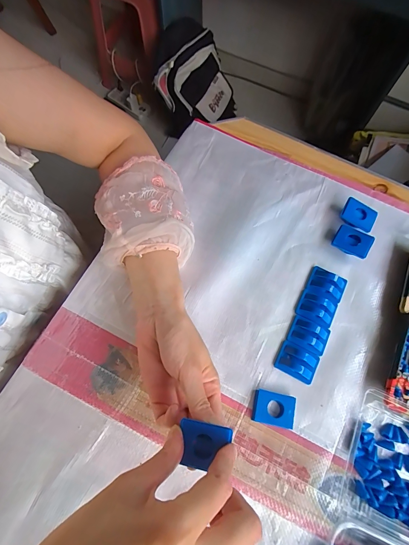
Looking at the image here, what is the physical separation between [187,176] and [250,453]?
351 mm

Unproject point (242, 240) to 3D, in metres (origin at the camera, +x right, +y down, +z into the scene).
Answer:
(0.049, -0.042, 0.384)

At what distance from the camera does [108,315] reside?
34.8 centimetres

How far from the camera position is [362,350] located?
1.140ft

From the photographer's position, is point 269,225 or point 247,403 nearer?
point 247,403

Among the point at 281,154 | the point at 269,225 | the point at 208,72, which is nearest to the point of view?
the point at 269,225

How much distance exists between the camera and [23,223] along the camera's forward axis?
28.7cm

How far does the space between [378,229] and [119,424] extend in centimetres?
40.1

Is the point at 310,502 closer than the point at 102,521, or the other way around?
the point at 102,521

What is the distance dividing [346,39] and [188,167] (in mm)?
1005

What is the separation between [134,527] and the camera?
0.532 ft

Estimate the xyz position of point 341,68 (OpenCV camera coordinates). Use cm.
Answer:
(52.2, -77.7, 112.3)

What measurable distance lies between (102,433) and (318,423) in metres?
0.23

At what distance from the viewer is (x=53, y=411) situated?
31.4 centimetres

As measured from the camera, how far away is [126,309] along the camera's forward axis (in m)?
0.35

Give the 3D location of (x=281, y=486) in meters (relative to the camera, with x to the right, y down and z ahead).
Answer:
(0.078, 0.217, 0.297)

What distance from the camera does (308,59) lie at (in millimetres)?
1262

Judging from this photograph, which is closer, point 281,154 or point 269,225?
point 269,225

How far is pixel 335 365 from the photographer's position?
34.1 cm

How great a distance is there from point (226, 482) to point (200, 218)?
0.29m

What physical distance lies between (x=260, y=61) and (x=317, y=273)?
1489mm

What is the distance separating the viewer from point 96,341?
337 mm

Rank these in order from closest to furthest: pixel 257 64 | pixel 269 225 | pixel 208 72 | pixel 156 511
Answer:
pixel 156 511
pixel 269 225
pixel 208 72
pixel 257 64
